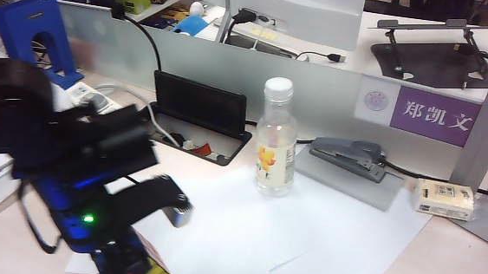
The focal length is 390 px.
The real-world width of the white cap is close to 4.0 cm.
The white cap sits 57.1 cm from the camera.
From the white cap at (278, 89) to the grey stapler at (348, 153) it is 22.6 cm.
